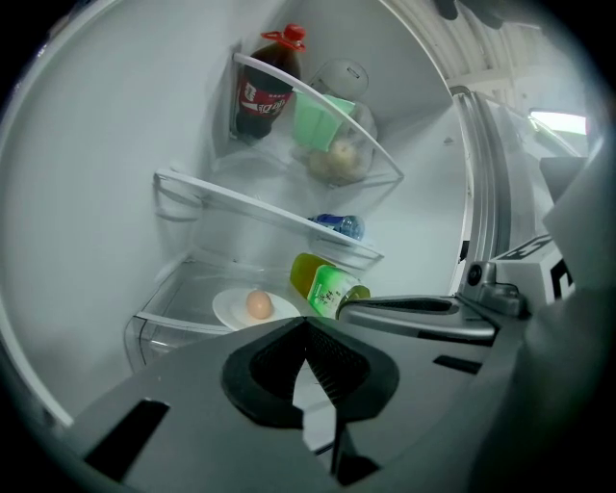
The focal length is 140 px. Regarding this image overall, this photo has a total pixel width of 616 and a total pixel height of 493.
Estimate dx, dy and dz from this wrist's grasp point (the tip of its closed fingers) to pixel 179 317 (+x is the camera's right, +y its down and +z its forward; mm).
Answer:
(-209, 58, 64)

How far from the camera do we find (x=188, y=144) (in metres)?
0.15

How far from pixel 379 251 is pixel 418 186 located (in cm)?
17.4

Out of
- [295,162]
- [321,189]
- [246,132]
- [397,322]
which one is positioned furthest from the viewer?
[321,189]

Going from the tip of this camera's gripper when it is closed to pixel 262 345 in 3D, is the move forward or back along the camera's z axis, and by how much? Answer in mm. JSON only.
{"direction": "back", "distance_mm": 45}

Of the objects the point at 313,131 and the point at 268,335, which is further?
the point at 313,131

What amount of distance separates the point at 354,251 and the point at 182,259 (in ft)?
1.43

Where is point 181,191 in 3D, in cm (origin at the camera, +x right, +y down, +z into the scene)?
(-19.9, -8.9, 18.1)

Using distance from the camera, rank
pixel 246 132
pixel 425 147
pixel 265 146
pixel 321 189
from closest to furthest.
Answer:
pixel 425 147 < pixel 246 132 < pixel 265 146 < pixel 321 189

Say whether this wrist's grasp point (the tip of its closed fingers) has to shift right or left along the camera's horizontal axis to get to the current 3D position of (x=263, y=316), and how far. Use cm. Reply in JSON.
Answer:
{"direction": "left", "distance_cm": 7.6}

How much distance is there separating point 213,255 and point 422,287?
1.688 ft

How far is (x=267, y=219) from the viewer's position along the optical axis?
17.56 inches

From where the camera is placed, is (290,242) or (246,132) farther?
(290,242)

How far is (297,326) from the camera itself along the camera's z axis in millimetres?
97

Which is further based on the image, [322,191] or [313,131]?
[322,191]

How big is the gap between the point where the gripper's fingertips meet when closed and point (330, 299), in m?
0.17

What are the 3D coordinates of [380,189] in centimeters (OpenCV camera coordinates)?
(19.7, -15.4, 34.8)

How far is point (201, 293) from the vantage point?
25.6cm

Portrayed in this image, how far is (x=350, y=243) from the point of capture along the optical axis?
0.825ft

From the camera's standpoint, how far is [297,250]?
52.1 centimetres

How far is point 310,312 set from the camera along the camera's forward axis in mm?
322

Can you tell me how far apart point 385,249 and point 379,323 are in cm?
26.9

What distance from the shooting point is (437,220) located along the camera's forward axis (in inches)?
8.78

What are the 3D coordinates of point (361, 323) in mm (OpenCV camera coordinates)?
(38, 52, 90)

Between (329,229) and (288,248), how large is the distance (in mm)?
303

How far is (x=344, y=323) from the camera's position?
0.10m

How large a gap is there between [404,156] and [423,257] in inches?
10.34
